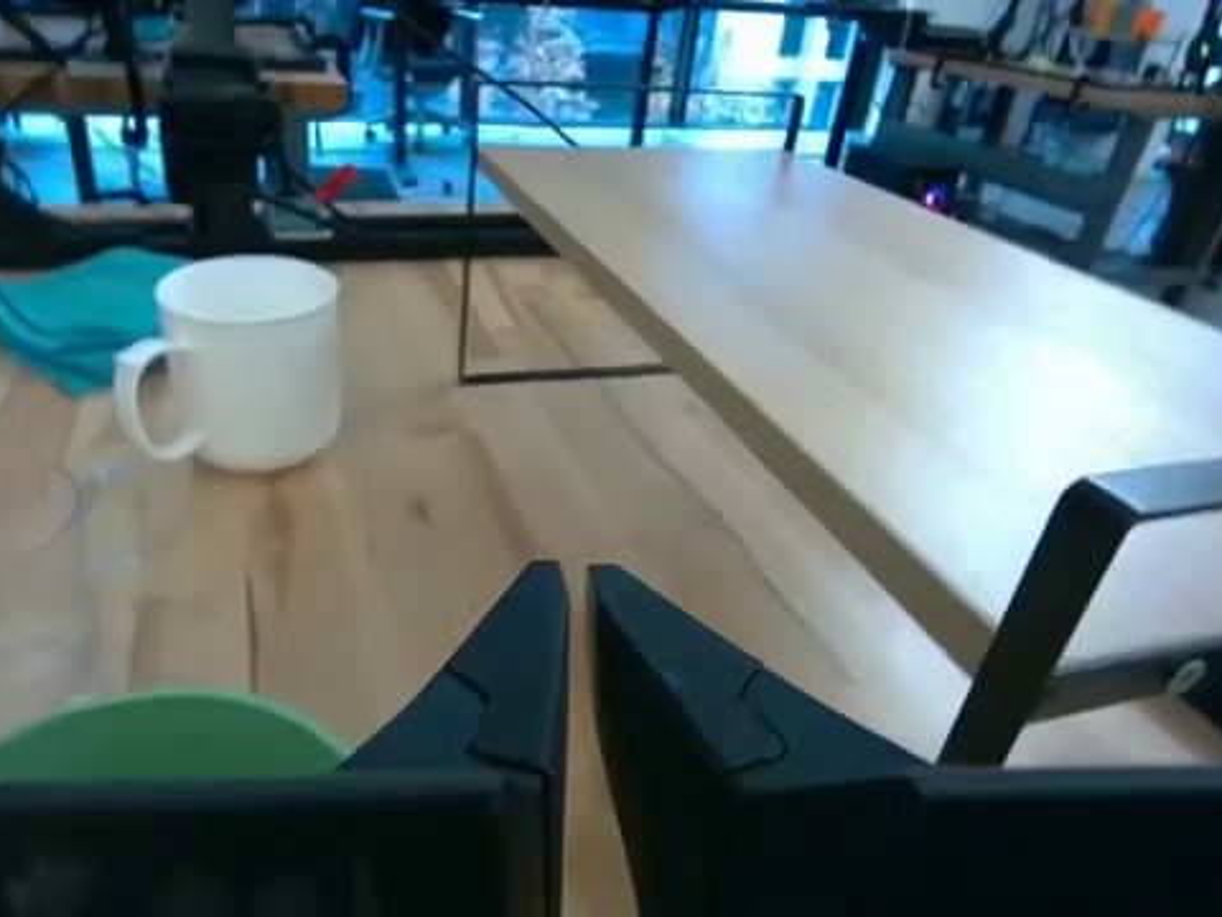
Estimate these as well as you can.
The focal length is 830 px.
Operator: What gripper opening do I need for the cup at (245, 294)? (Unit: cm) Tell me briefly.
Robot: The cup at (245, 294) is roughly 10.1 cm across.
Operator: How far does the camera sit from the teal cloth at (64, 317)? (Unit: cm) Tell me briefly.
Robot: The distance from the camera to the teal cloth at (64, 317) is 54.0 cm.
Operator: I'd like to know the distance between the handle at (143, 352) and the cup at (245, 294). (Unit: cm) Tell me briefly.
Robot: The estimated distance from the cup at (245, 294) to the handle at (143, 352) is 7.4 cm.
